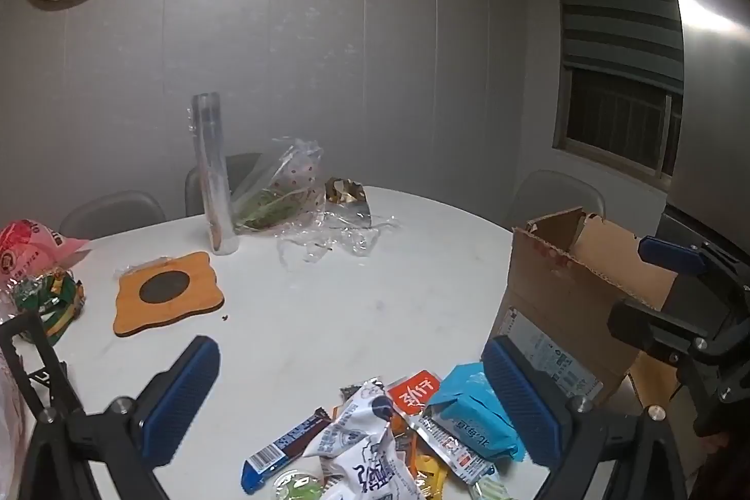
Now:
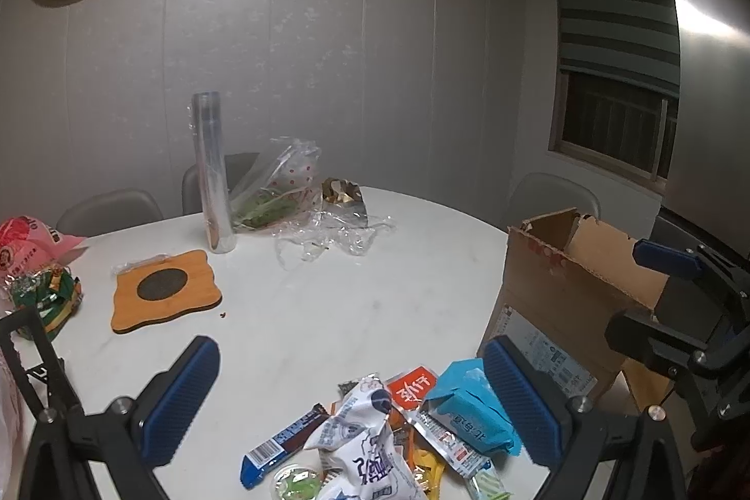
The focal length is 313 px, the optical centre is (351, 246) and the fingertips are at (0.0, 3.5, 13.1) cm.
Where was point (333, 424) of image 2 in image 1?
[333, 432]
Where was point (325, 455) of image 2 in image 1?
[325, 461]
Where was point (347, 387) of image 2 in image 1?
[349, 391]
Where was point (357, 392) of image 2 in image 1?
[357, 399]
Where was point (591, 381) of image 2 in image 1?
[597, 386]
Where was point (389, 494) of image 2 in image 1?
out of view
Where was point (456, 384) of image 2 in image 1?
[459, 389]
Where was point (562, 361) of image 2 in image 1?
[568, 365]
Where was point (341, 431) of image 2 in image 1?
[341, 438]
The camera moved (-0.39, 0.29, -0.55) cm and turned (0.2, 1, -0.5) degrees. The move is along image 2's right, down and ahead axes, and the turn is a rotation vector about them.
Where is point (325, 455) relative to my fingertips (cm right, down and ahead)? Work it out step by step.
Match in image 1: (325, 461)
Lens distortion: too large to triangulate
Estimated depth ~ 18.5 cm
Right of the camera ~ -1.9 cm
Down from the camera ~ 14.8 cm
Offset = (right, down, depth) - fingertips = (-1.9, 14.8, 18.5) - (0.0, 3.5, 13.1) = (-1.9, 11.3, 5.4) cm
Between the fingers? no
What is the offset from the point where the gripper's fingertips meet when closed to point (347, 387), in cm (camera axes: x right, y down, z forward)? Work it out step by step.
Match in image 1: (349, 391)
Lens distortion: small
Corrected for the turn = (349, 391) rotated by (-0.2, -1, 0.5) degrees = (342, 392)
Disparity in x = 342 - 347 = -5 px, too small to triangulate
Estimated depth ~ 29.4 cm
Right of the camera ~ -0.4 cm
Down from the camera ~ 14.3 cm
Offset = (right, down, depth) - fingertips = (-0.4, 14.3, 29.4) - (0.0, 3.5, 13.1) = (-0.4, 10.8, 16.3) cm
Between the fingers? no
